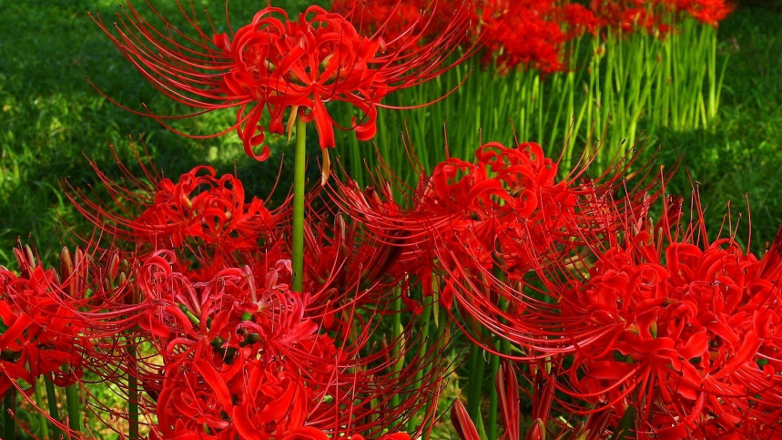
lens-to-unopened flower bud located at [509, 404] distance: 76.0 cm.
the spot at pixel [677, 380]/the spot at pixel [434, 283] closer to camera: The spot at pixel [677, 380].
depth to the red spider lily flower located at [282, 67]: 81.9 cm.
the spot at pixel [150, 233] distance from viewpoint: 89.3 cm.
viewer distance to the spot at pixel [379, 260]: 86.0 cm.
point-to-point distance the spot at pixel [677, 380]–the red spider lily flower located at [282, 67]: 27.6 cm.
